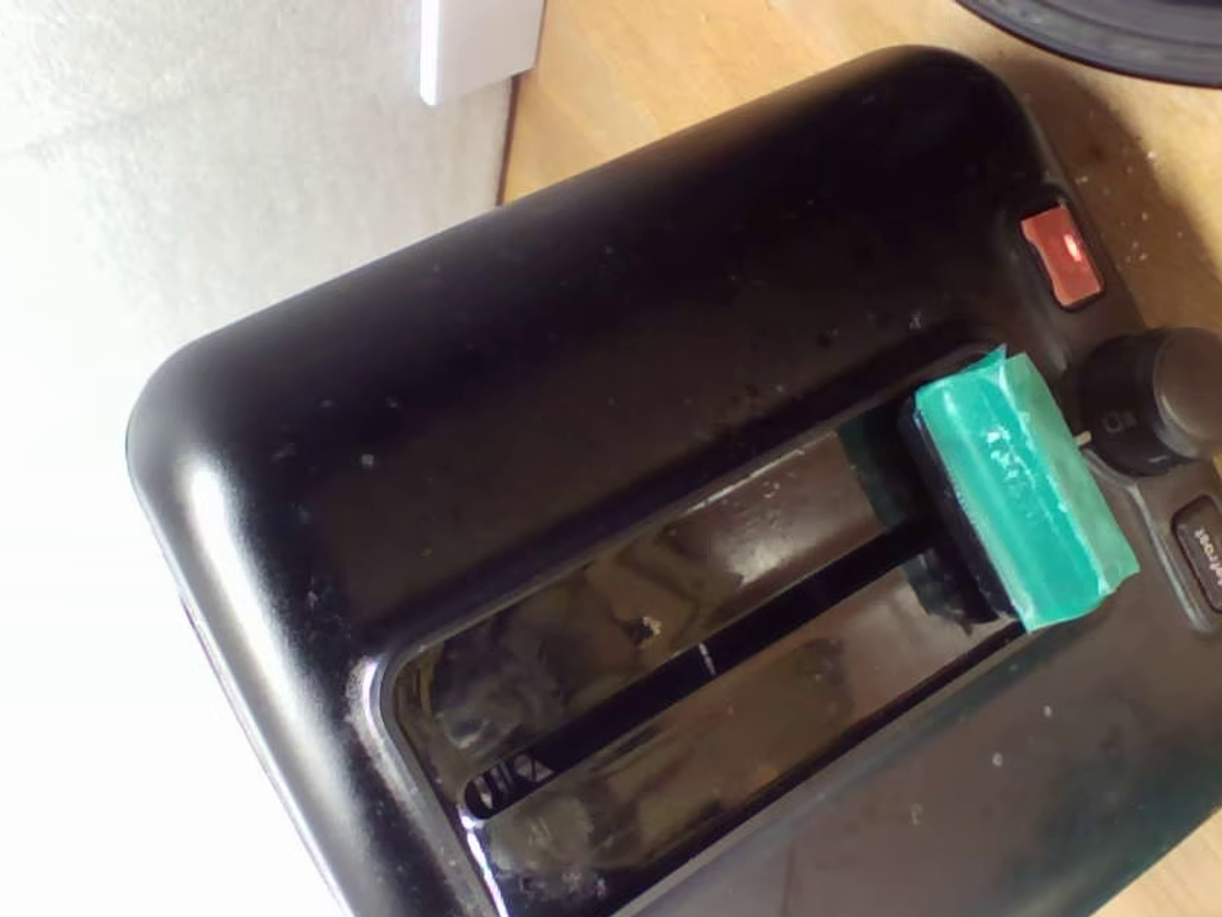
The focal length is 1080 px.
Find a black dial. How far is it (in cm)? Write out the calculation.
Pixel: (1163, 376)
Edges: (1147, 332), (1180, 463)
Size in pixels = √((1180 − 1147)² + (463 − 332)²) = 135 px
True size ≈ 2.6 cm
Distance = focal length × true size ÷ size in pixels = 1080 × 2.6 ÷ 135 = 20.8 cm
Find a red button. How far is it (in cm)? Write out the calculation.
Pixel: (1053, 235)
Edges: (1042, 213), (1086, 302)
Size in pixels = √((1086 − 1042)² + (302 − 213)²) = 99 px
True size ≈ 2.0 cm
Distance = focal length × true size ÷ size in pixels = 1080 × 2.0 ÷ 99 = 21.8 cm
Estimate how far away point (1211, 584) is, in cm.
22.2
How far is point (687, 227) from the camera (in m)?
0.202
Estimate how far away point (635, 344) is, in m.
0.195
